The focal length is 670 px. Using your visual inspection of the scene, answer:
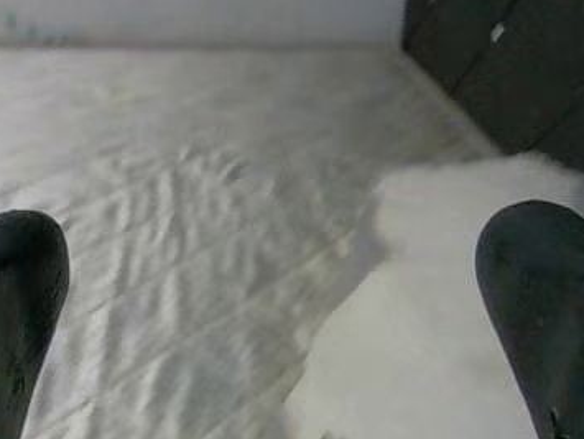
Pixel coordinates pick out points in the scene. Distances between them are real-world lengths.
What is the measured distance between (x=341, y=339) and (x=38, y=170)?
0.583m

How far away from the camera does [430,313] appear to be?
0.475 m

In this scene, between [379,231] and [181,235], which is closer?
[379,231]

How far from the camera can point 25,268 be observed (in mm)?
82

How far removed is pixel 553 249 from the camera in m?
0.090

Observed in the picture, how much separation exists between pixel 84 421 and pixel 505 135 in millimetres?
727

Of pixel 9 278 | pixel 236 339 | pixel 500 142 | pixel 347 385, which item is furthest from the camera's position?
pixel 500 142

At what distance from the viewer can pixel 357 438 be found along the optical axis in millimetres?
402

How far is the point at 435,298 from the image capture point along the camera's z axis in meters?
0.487

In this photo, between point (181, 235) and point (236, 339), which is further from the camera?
point (181, 235)

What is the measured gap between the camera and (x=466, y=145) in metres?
1.043

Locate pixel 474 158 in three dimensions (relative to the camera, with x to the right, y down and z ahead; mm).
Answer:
(263, -89, 1003)

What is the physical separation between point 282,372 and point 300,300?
4.21 inches

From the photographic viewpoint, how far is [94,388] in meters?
0.578

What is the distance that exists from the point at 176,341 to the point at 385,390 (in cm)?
27.0

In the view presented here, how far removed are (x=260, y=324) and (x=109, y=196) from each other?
304 millimetres

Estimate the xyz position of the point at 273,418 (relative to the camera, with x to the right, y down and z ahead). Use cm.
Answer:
(-1.7, 16.9, 57.5)

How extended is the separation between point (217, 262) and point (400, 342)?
0.334 meters

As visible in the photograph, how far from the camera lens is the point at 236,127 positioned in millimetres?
1051

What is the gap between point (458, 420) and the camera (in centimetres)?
39.9

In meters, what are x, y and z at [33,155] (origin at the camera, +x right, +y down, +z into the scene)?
(-0.370, -0.091, 0.929)

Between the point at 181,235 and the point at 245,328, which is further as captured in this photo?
the point at 181,235

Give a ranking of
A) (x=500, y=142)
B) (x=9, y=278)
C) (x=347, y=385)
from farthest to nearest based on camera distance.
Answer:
(x=500, y=142) > (x=347, y=385) > (x=9, y=278)
